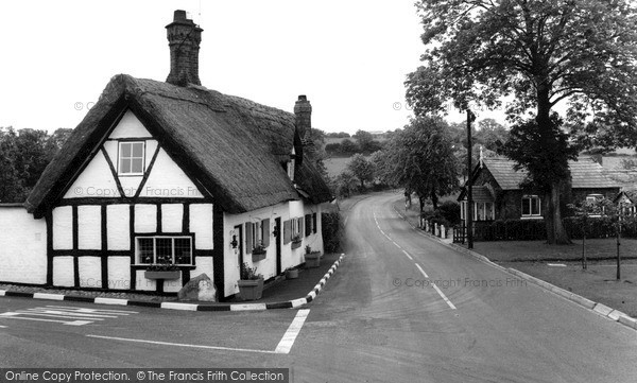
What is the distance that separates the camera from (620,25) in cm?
2842

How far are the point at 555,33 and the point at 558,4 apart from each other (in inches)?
69.7

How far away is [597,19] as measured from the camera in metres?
27.9

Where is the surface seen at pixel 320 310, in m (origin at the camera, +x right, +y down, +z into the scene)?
(0.04, 3.26, 15.99)

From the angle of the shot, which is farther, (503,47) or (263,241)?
(503,47)

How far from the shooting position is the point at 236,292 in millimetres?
18172

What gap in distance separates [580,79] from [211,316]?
24.2 m

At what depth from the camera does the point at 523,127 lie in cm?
3344

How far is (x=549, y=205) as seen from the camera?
34.2m

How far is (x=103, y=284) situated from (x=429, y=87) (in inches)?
831

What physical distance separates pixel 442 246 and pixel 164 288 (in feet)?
82.1

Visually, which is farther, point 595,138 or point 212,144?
point 595,138

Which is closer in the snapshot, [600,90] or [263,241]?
[263,241]

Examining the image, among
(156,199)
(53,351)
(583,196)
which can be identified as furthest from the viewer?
(583,196)

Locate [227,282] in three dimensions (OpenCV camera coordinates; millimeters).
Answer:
(-2711, 2727, 17438)

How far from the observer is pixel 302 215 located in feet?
93.0

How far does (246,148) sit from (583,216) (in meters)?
13.1

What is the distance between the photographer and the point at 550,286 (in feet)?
64.1

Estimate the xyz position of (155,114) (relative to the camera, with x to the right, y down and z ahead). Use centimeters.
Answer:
(-482, -229, 1727)

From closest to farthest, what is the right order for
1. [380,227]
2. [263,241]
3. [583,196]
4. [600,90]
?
[263,241] → [600,90] → [583,196] → [380,227]

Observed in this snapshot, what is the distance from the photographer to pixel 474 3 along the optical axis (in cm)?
3170

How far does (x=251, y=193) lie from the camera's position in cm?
1850

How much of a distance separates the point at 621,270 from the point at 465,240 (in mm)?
18553
